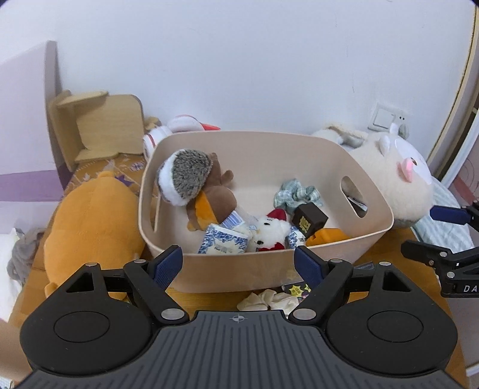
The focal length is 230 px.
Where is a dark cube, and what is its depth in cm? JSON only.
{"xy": [310, 219], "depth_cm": 31.3}
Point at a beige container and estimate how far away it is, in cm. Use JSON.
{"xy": [262, 159], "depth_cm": 38.4}
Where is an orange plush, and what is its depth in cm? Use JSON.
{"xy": [95, 222], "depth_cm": 20.9}
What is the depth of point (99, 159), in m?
0.442
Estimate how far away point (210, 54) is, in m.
0.393
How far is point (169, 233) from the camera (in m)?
0.310
